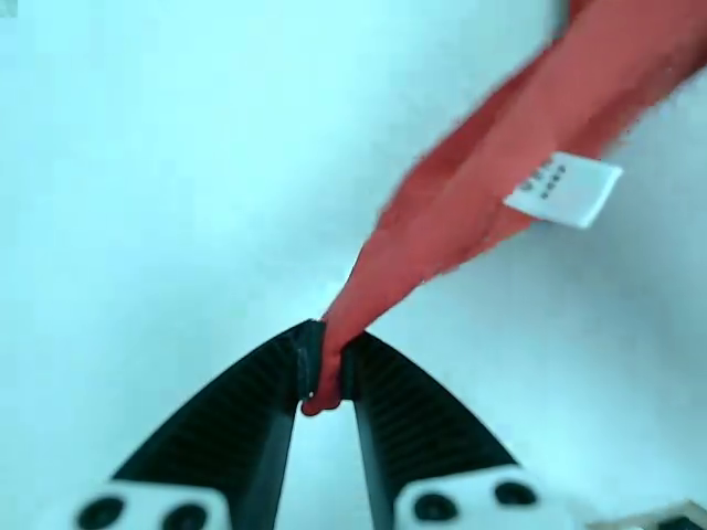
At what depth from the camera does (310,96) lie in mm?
313

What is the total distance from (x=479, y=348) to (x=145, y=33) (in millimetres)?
306

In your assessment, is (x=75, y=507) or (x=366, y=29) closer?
(x=75, y=507)

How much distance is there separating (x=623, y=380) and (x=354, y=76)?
0.745 feet

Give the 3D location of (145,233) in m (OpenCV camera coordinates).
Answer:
(-0.147, -0.021, 0.354)

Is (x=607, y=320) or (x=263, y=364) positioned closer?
(x=263, y=364)

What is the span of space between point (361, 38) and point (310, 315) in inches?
6.77

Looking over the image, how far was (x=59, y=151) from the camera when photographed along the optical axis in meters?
0.374

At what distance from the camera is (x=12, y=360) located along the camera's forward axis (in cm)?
39.6

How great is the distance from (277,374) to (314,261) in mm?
202

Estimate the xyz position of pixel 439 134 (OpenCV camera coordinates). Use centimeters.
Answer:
(5.0, -7.5, 28.9)

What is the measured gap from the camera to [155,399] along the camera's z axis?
13.94 inches

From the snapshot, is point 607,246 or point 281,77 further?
point 281,77

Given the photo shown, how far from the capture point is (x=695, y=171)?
9.79 inches

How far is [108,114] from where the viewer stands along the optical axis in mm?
360

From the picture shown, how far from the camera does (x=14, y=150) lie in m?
0.387

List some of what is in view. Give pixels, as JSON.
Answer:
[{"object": "red shirt", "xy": [518, 166]}]

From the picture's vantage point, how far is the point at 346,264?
12.06 inches
